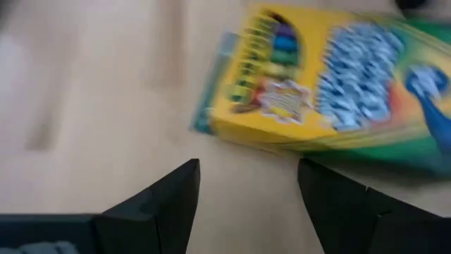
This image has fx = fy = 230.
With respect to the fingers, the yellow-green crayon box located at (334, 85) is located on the right.
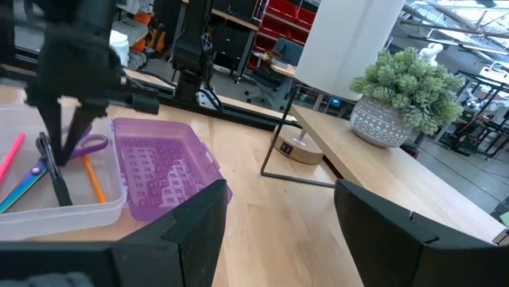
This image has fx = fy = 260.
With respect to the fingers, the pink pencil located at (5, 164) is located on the left.
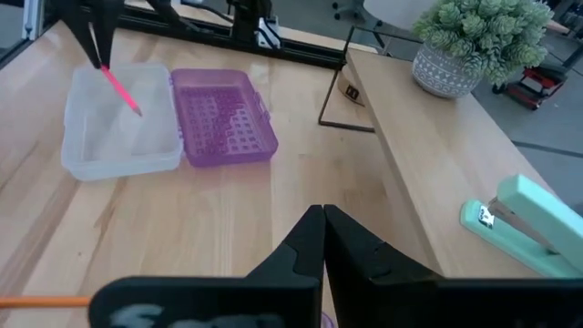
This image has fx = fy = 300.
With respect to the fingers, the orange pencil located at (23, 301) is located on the left.
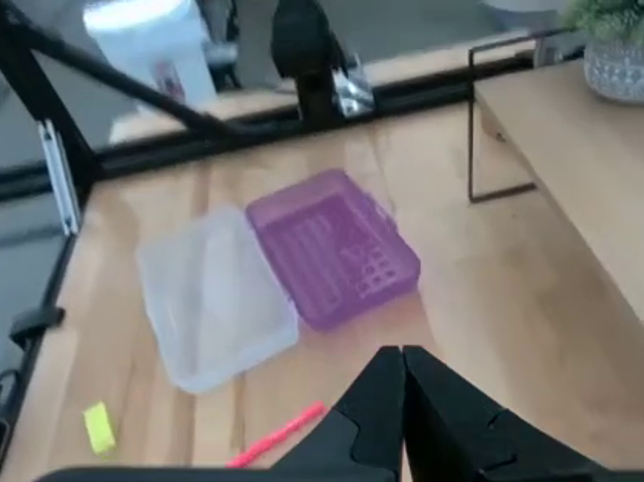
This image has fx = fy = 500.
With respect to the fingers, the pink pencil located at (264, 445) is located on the left.
